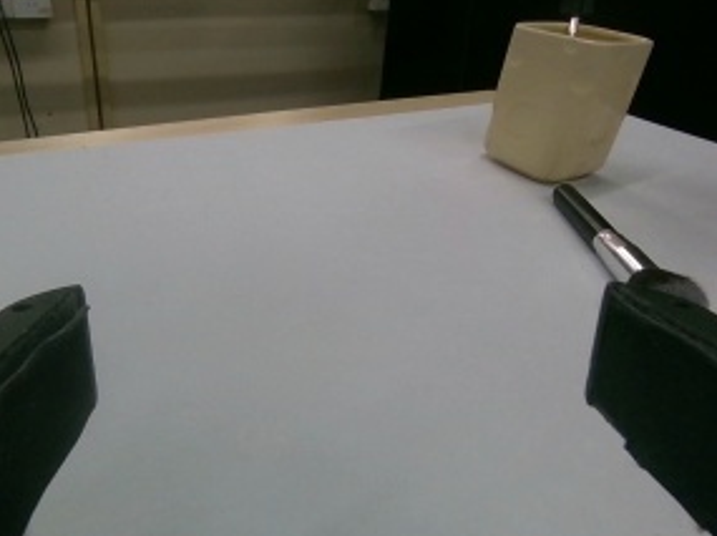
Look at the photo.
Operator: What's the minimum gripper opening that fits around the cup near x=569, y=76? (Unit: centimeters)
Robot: For the cup near x=569, y=76, the width is 9.8 centimeters.
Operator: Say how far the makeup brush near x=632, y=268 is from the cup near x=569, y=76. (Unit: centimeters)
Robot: The makeup brush near x=632, y=268 and the cup near x=569, y=76 are 16.4 centimeters apart.
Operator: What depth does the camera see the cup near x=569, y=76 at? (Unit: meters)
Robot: In this image, the depth of the cup near x=569, y=76 is roughly 0.393 meters.
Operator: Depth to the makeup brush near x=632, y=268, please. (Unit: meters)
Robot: Along the camera's viewing axis, the makeup brush near x=632, y=268 is 0.306 meters out.
